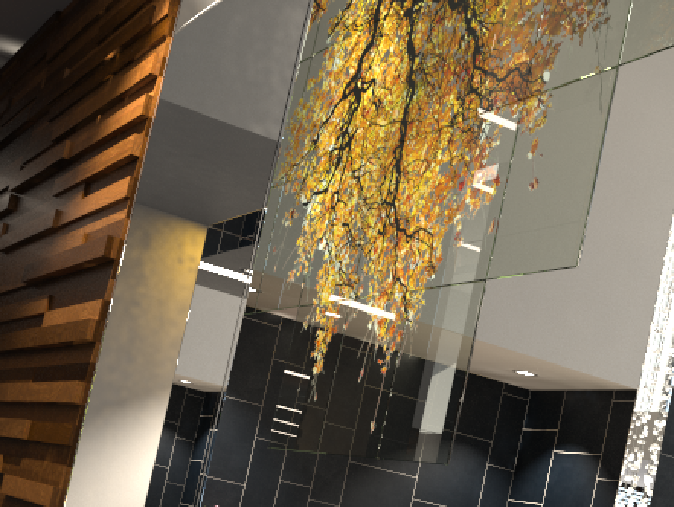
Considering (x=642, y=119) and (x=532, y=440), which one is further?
(x=532, y=440)

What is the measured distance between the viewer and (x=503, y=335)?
8509 millimetres

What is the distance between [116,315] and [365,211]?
2038 mm

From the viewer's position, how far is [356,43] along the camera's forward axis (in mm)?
5387

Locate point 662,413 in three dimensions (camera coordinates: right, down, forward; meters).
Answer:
(2.27, 1.11, 9.03)

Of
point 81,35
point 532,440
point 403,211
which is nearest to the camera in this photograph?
point 81,35

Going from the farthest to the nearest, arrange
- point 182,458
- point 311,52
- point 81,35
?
point 311,52 > point 81,35 > point 182,458

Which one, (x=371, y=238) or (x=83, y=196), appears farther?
(x=371, y=238)

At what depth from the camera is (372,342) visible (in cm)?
450

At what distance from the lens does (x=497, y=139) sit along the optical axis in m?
4.14

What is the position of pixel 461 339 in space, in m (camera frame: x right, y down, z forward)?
(0.38, 0.26, 3.97)

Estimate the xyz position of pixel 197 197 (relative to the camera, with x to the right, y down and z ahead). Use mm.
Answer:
(-315, -120, 3036)

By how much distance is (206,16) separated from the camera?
3090 mm

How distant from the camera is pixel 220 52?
122 inches

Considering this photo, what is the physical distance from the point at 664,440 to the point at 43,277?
6463 millimetres

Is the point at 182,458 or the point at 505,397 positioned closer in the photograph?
the point at 182,458

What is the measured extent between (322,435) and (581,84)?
1.58 m

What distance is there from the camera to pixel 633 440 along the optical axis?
8.90 metres

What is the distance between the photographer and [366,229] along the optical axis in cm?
480

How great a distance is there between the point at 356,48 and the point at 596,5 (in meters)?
1.66

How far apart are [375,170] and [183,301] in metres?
1.98

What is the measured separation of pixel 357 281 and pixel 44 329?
1.68m

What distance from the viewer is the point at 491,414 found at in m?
9.93
